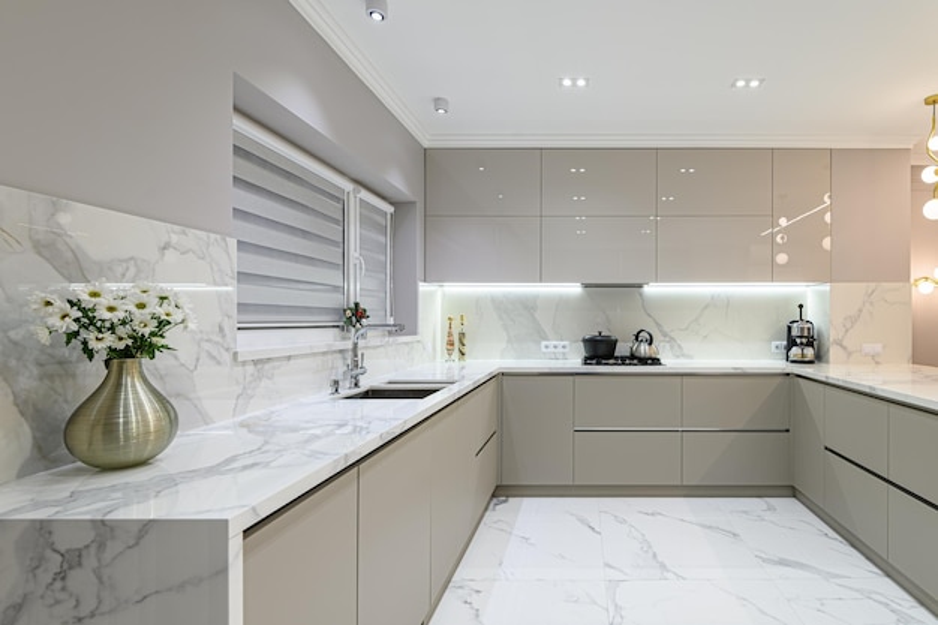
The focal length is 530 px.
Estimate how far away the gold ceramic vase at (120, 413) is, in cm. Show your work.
Edges: (64, 426), (178, 426)
True span ≈ 22.6 cm
Apparent span = 178 - 64 = 114 px
Depth = focal length · true span / apparent span = 530 · 22.6 / 114 = 105.1 cm
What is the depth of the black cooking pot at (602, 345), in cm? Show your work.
Edges: (581, 340), (618, 340)
True span ≈ 26.6 cm
Apparent span = 618 - 581 = 37 px
Depth = focal length · true span / apparent span = 530 · 26.6 / 37 = 381.0 cm
